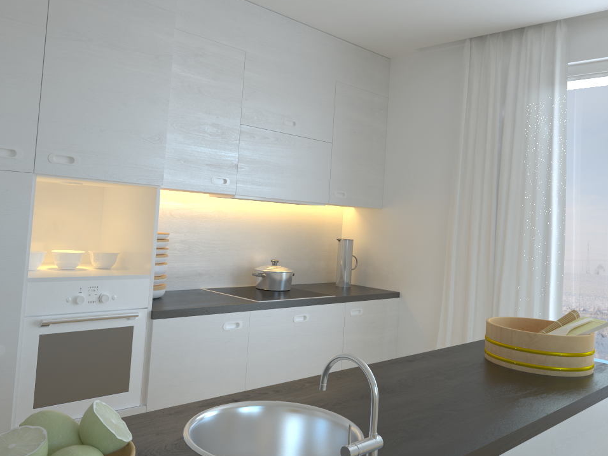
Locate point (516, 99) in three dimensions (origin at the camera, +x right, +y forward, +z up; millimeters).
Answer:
(1329, 3486, 805)

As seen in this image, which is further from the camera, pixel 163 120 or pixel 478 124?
pixel 478 124

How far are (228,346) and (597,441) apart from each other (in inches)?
71.0

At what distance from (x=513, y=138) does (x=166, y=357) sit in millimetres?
2388

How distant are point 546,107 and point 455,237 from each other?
991 mm

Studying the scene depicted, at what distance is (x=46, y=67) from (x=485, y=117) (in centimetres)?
261

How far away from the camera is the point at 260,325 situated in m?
3.20

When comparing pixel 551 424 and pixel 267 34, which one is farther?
pixel 267 34

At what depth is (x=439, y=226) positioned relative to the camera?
3913 millimetres

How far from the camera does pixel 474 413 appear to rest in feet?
4.97

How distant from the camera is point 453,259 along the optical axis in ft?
12.3

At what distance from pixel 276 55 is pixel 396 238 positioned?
5.26ft

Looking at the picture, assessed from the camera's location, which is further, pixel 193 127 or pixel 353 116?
pixel 353 116

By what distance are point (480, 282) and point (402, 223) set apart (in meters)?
0.76

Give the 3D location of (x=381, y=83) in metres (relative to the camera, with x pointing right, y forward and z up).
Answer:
(0.58, 4.18, 1.09)

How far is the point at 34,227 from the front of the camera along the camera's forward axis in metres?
2.86

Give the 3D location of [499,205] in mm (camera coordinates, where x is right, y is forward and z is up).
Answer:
(1215, 3501, 143)

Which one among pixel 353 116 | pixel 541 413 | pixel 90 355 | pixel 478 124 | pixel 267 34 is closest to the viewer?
pixel 541 413

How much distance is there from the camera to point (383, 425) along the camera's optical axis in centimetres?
138

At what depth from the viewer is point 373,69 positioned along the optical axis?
4.11 m

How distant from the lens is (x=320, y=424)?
4.73 feet

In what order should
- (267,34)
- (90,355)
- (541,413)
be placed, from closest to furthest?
(541,413) < (90,355) < (267,34)

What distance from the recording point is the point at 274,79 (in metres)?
3.43
